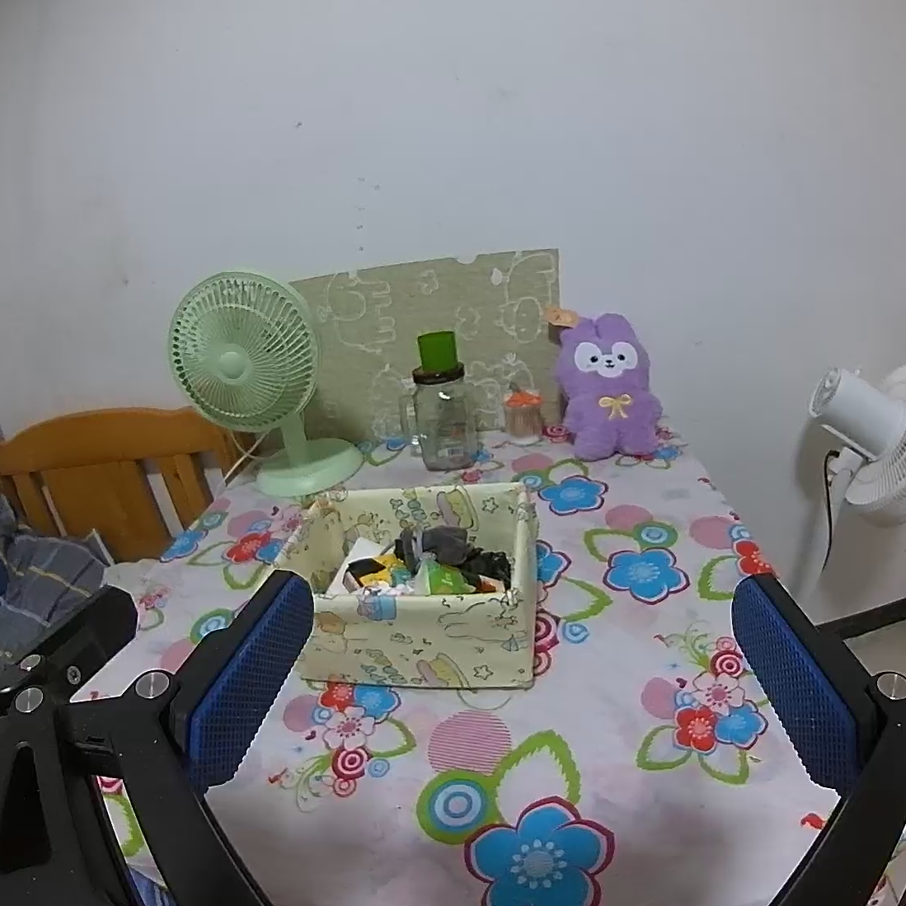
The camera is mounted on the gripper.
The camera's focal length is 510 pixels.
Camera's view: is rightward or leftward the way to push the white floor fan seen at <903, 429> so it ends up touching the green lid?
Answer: leftward
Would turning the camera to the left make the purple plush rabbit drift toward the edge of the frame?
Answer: yes
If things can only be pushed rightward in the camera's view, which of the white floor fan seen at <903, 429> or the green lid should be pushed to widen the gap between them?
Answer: the white floor fan
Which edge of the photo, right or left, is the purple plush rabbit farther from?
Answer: left
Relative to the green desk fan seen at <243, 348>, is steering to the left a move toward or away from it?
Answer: toward
